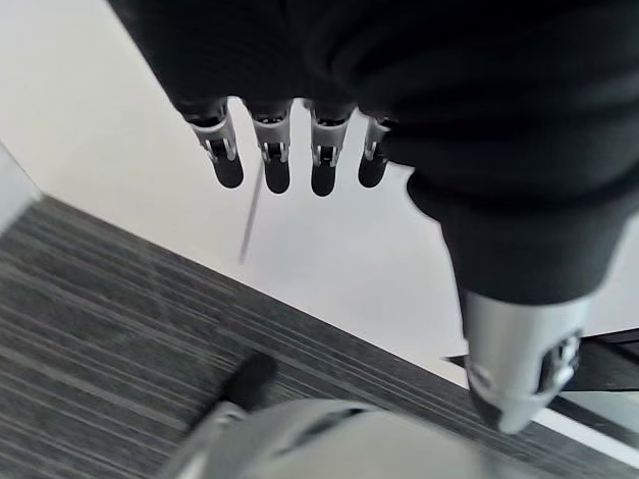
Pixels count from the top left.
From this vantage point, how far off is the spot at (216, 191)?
The camera is 40.1 centimetres from the spot at (216, 191).

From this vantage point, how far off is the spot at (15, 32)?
The camera is 30.7 centimetres from the spot at (15, 32).

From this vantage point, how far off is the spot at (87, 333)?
The camera is 54.7 centimetres from the spot at (87, 333).

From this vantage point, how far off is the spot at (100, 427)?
The camera is 49.6 centimetres from the spot at (100, 427).

